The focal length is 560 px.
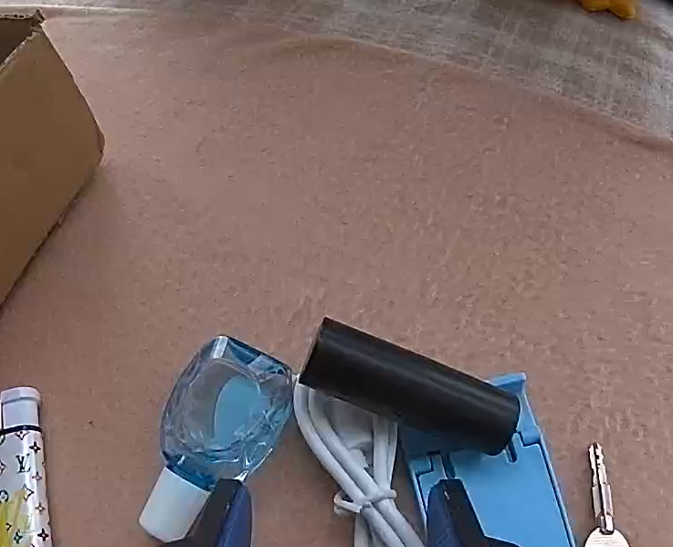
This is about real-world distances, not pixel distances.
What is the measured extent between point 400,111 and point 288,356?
10.3 cm

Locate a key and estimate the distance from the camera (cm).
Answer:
(606, 538), 12.0 cm

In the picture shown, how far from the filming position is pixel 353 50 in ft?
0.743

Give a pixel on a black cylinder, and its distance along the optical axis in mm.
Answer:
[408, 396], 123 mm

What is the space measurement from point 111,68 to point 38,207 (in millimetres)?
99

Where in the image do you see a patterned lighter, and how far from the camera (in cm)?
[20,520], 12.8 cm

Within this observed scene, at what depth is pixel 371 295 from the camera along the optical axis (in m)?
0.166

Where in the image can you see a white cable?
(381, 538)

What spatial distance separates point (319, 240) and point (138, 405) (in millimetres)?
75

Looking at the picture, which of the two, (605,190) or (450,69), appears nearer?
(605,190)

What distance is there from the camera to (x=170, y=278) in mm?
175

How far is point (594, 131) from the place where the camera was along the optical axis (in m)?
0.194

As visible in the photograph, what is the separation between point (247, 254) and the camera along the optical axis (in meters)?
0.177

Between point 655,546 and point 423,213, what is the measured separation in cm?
12.3

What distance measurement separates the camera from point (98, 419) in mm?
153

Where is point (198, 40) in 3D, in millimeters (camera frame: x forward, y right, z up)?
(243, -63, 110)

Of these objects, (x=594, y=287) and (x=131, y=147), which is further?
(x=131, y=147)

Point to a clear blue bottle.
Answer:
[226,419]

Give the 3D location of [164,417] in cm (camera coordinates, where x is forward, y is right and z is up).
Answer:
(13.9, -4.5, -3.7)

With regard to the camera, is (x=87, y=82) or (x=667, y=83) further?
(x=87, y=82)

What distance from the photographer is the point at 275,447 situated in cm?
14.4

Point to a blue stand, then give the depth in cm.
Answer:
(518, 492), 12.7 cm

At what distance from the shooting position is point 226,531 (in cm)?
9.4
